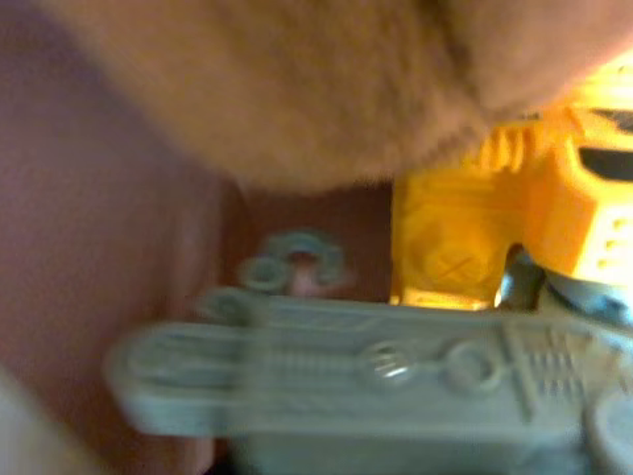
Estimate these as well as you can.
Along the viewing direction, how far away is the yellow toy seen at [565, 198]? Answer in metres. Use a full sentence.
The yellow toy seen at [565, 198] sits 0.062 m from the camera.
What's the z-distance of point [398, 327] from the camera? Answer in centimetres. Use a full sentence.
In camera coordinates, point [398, 327] has a depth of 6.6 cm.
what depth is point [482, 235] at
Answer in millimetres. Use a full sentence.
From the lens, point [482, 235] is about 80 mm away.
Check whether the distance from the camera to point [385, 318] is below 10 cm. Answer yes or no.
yes
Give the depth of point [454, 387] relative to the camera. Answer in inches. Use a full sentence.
The camera is separated from point [454, 387] by 2.3 in.
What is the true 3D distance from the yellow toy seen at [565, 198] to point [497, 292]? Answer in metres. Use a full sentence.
From the yellow toy seen at [565, 198] to point [497, 292] it is 0.024 m.
